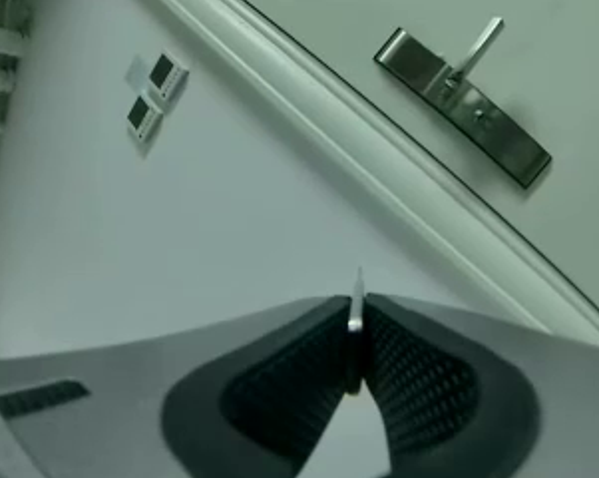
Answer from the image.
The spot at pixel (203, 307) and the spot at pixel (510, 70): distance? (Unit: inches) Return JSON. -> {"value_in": 30.2}
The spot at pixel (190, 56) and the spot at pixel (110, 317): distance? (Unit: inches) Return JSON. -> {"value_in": 30.9}
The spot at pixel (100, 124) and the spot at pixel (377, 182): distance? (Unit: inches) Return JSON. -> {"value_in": 27.5}
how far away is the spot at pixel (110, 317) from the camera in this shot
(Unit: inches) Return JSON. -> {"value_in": 35.3}
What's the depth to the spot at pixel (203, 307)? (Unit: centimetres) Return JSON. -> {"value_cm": 70.9}
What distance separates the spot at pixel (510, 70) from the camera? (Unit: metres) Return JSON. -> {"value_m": 0.331}
